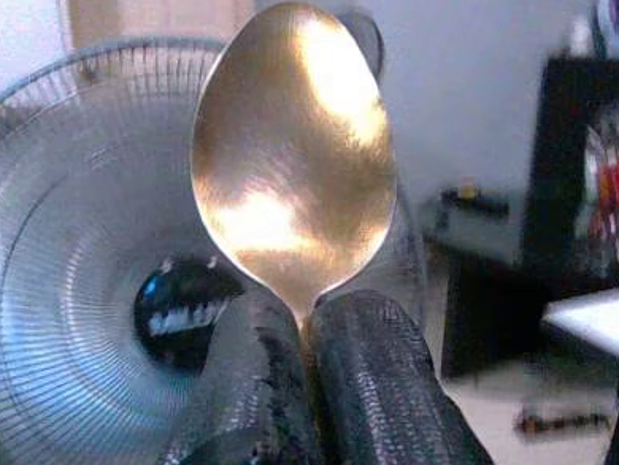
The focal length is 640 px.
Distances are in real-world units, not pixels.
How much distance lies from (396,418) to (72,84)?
18.90 inches

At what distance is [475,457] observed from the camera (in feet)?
0.205

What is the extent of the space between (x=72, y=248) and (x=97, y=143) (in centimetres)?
8.2

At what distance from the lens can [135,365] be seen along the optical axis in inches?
18.52

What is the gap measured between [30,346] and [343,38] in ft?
1.365

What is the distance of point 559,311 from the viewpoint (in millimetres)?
618

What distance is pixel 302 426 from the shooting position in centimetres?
6.4

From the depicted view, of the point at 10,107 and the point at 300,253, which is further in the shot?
the point at 10,107

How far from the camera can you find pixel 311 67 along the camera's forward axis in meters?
0.120

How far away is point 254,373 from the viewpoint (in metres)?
0.070

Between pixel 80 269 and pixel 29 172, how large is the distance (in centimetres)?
8.3

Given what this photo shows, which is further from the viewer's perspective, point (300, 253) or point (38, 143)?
point (38, 143)

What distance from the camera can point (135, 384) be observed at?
0.471 metres

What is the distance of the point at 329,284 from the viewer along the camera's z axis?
11.6 centimetres

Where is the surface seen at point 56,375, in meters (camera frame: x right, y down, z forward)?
(-0.190, 0.107, 0.461)

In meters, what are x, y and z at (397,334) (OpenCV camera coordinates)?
(0.011, 0.013, 0.081)

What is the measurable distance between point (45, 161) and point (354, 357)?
45.7 centimetres

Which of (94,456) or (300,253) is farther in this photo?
(94,456)

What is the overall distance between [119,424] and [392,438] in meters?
0.451

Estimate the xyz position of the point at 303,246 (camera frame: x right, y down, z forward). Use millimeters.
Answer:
(-1, 3, 117)

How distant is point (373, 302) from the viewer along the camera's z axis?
0.090 meters
